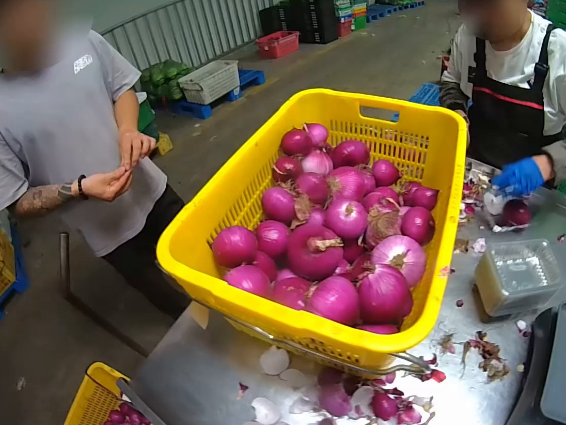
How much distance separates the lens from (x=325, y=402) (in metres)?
0.515

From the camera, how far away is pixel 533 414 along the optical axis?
0.334 m

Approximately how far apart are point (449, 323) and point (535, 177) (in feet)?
1.370

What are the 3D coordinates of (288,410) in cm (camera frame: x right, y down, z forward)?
(0.5, 37.4, 52.0)

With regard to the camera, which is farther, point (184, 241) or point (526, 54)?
point (526, 54)

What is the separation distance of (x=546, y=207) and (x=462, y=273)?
420 mm

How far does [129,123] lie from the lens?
82.5 cm

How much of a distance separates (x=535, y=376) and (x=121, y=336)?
1.082 metres

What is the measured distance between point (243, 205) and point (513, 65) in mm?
815

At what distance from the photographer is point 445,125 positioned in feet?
2.096

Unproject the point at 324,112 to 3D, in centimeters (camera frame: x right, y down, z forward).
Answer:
(10.8, -27.1, 82.0)

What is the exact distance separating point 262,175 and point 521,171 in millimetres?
626

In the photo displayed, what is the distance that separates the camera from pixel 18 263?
2.027 metres

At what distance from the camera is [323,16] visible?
5.460 m

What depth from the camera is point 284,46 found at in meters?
4.861

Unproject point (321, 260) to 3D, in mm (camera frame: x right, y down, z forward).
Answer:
(72, 91, 590)

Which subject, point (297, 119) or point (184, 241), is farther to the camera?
point (297, 119)

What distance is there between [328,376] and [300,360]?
68 millimetres

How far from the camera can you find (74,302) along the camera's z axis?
0.794 meters

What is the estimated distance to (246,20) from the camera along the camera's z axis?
5.570m
